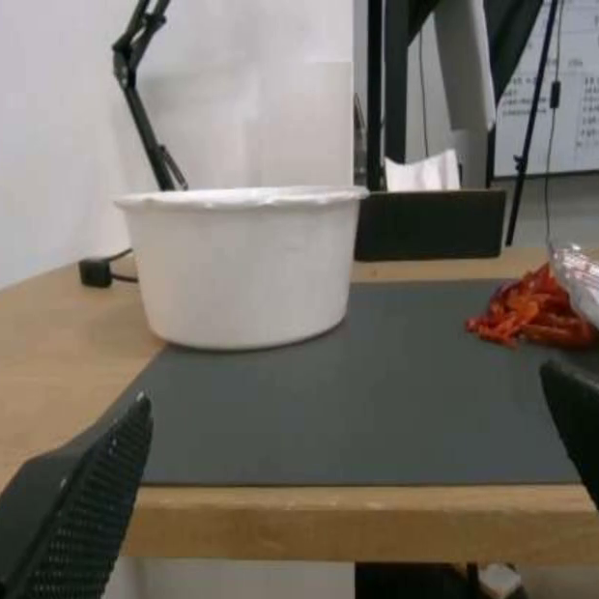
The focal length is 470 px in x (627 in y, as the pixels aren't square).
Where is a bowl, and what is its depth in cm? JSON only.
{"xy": [247, 267], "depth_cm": 37.7}
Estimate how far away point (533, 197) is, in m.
2.60
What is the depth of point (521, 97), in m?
2.37
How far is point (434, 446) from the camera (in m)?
0.31
